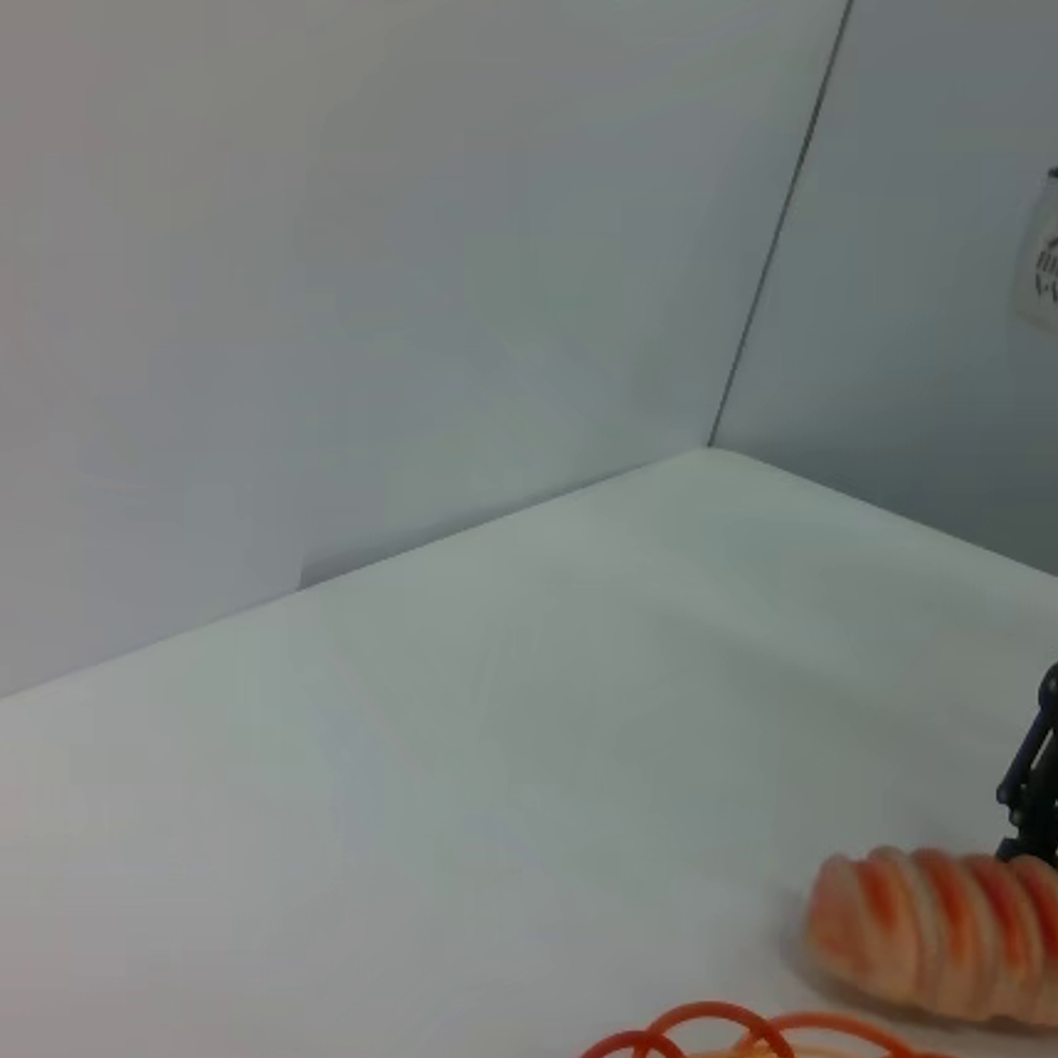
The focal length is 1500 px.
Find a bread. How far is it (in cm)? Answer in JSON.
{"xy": [960, 928], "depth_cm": 42.1}
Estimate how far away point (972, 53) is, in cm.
80.3
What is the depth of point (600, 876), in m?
0.485
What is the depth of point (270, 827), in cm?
47.3
